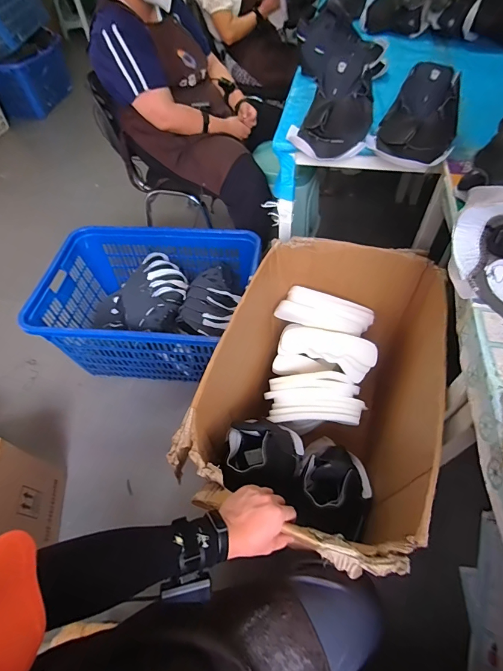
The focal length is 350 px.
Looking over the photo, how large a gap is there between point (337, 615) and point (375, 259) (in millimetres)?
770

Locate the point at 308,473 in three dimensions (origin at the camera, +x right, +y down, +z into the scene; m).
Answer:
(0.139, 0.337, 0.851)

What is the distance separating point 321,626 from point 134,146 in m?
1.527

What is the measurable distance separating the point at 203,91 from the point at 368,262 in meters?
0.973

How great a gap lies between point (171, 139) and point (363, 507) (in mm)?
1342

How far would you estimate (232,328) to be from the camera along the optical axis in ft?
2.530

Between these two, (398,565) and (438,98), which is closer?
(398,565)

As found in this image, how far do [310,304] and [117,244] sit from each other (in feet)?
2.827

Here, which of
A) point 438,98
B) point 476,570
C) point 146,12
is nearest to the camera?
point 438,98

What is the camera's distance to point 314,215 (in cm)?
164.1

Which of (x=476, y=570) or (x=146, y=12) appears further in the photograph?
(x=146, y=12)

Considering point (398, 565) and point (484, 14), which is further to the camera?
point (484, 14)

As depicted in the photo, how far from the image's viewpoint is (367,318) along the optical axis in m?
1.043

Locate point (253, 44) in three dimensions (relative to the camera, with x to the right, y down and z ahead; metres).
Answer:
(0.011, -1.566, 1.877)

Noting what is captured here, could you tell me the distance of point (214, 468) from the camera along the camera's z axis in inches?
24.08

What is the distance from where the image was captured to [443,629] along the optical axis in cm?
103.6

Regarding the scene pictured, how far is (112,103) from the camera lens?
124.7 centimetres

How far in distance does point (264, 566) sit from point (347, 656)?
24.1 cm

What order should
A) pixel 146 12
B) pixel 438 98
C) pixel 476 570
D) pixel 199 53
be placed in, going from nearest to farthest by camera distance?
1. pixel 438 98
2. pixel 476 570
3. pixel 146 12
4. pixel 199 53

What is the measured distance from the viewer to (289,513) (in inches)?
22.29

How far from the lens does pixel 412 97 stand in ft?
2.680

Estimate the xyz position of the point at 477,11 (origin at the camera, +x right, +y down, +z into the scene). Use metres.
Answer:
(0.767, -1.101, 1.184)

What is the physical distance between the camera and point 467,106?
96.1cm
